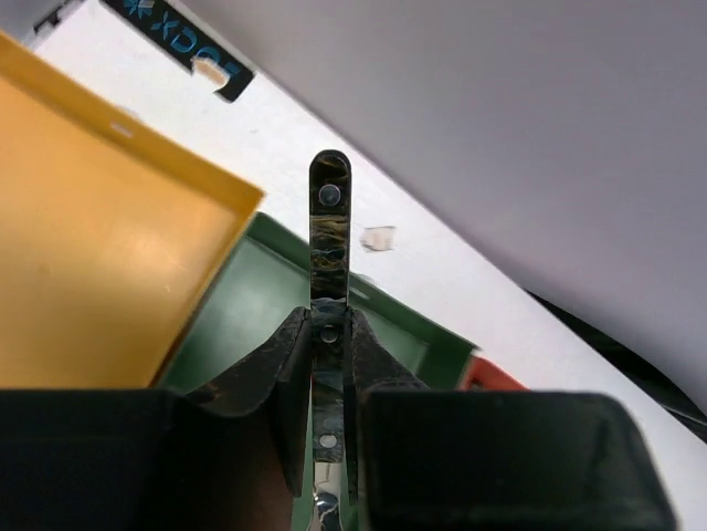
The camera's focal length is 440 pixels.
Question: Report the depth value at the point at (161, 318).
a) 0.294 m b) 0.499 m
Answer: a

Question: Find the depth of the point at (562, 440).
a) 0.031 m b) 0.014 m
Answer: a

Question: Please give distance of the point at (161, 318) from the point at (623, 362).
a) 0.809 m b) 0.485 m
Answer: b

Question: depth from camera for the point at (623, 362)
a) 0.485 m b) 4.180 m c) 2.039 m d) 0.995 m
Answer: a

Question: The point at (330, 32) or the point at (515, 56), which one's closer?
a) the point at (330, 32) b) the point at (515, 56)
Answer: b

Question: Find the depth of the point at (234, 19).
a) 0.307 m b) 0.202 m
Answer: a

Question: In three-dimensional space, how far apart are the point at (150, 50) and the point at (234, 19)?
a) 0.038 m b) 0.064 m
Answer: b

